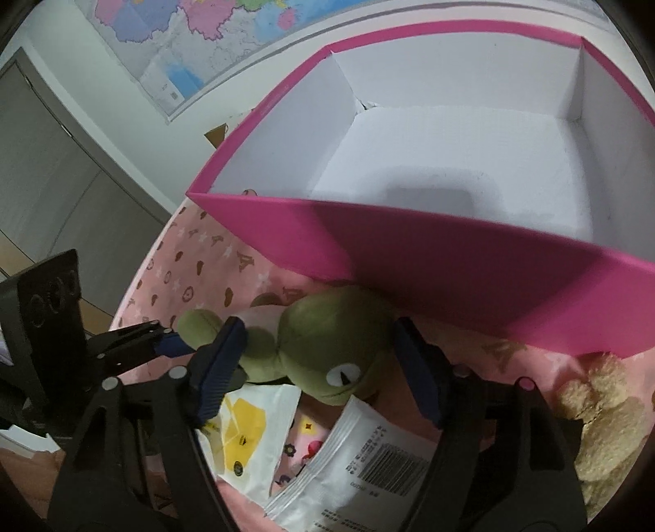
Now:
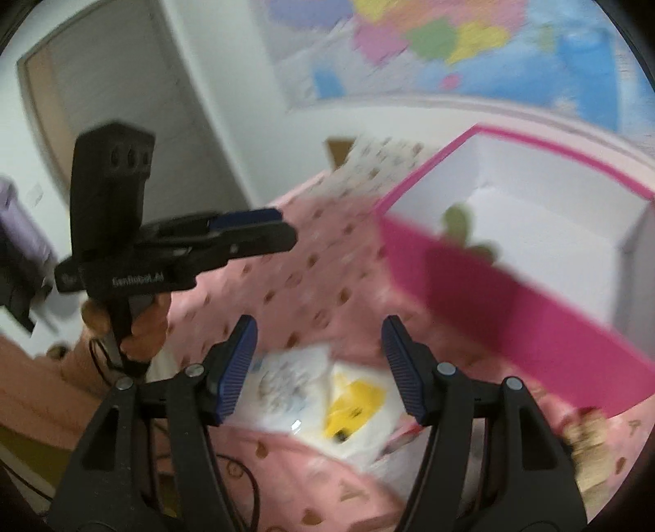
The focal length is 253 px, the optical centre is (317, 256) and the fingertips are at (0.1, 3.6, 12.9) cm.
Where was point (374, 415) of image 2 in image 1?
[260, 441]
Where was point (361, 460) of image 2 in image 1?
[260, 496]
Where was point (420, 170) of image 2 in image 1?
[243, 125]
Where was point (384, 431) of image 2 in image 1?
[275, 458]
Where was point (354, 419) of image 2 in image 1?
[244, 448]
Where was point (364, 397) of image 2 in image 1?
[246, 421]
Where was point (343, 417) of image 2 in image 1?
[235, 446]
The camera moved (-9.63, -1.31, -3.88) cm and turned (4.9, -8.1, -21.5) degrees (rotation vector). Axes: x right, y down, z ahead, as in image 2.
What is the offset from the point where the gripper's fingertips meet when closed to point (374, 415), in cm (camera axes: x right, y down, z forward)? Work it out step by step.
In image 1: (260, 441)
Lens distortion: too large to triangulate
Depth by eye ≈ 14.9 cm
Right of the camera ≈ 4.0 cm
Down from the camera ≈ 11.2 cm
Offset = (right, down, depth) - fingertips = (4.0, 11.2, 14.9) - (0.1, 3.6, 12.9) = (3.9, 7.6, 2.0) cm
Would closing now pinch that exact spot? no
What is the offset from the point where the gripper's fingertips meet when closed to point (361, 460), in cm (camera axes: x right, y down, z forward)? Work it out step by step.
In image 1: (260, 496)
Lens distortion: too large to triangulate
Depth by eye ≈ 12.5 cm
Right of the camera ≈ 2.9 cm
Down from the camera ≈ 13.5 cm
Offset = (right, down, depth) - fingertips = (2.9, 13.5, 12.5) - (0.1, 3.6, 12.9) = (2.8, 9.9, -0.4) cm
Would closing now pinch that exact spot? no
